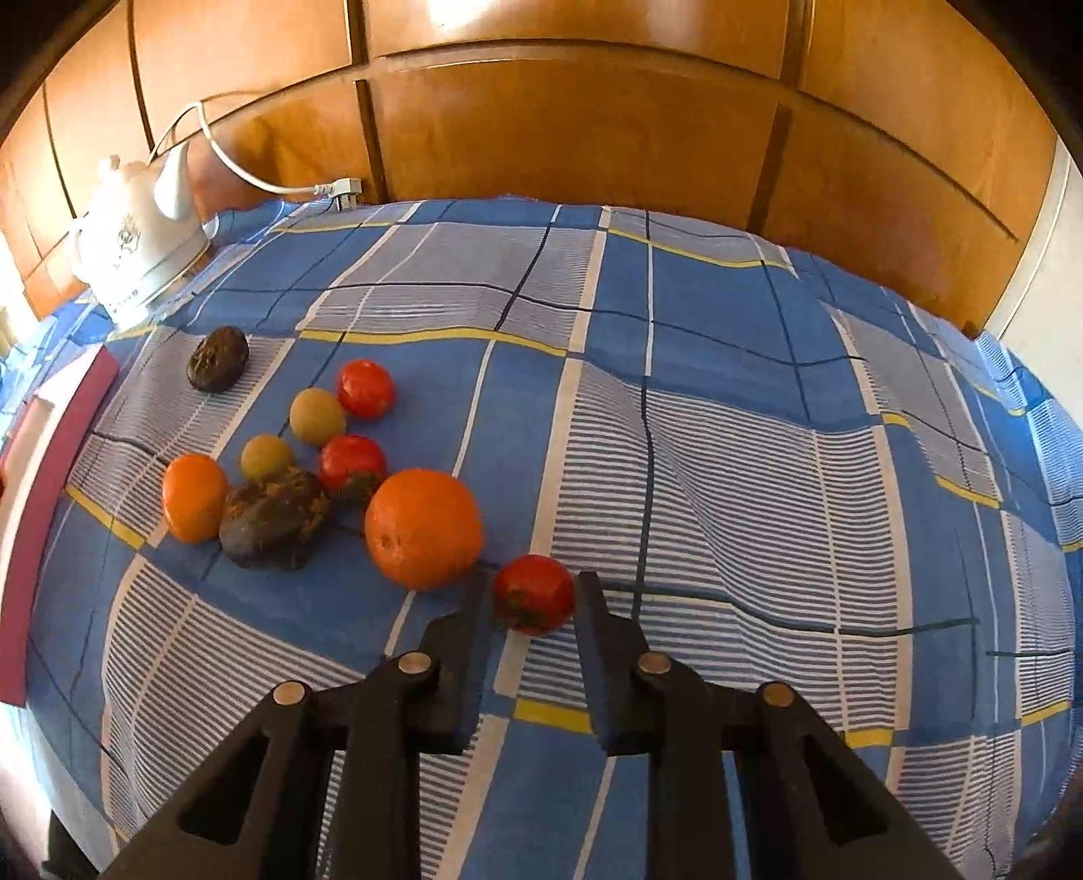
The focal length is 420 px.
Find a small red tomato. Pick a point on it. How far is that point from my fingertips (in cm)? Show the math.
Where the fingertips would meet: pixel (536, 587), depth ≈ 12.9 cm
Small red tomato: pixel (533, 595), depth ≈ 11.3 cm
Forward = object depth - fingertip depth = 11.3 - 12.9 = -1.6 cm
Right of the fingertips ≈ -0.1 cm
Down from the fingertips ≈ -0.2 cm
Total distance = √(forward² + right² + down²) = √((-1.6)² + (-0.1)² + (-0.2)²) = 1.6 cm
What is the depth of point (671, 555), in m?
0.13
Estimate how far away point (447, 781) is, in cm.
9.9
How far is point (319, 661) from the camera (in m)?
0.12
